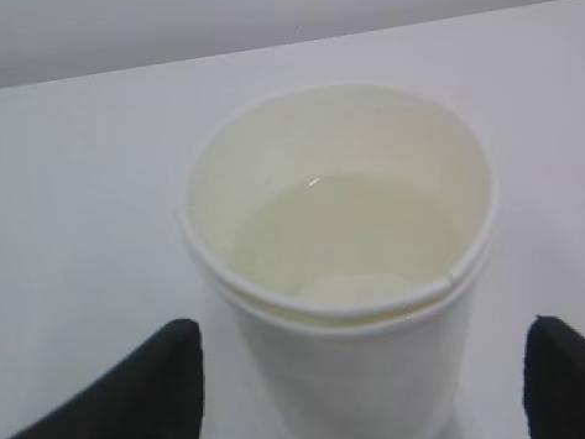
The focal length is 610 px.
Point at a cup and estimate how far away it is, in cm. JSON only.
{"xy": [358, 375], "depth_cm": 12.8}
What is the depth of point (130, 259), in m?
0.24
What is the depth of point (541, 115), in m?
0.30
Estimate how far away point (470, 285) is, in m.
0.22
